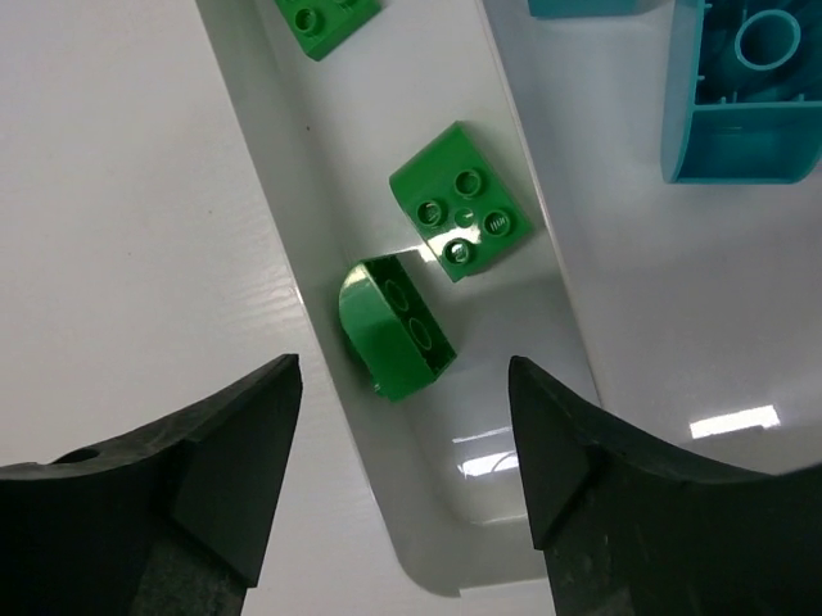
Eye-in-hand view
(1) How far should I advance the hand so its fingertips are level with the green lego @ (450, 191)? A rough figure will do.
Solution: 2 inches.
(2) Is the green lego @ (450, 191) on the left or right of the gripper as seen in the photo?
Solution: Right.
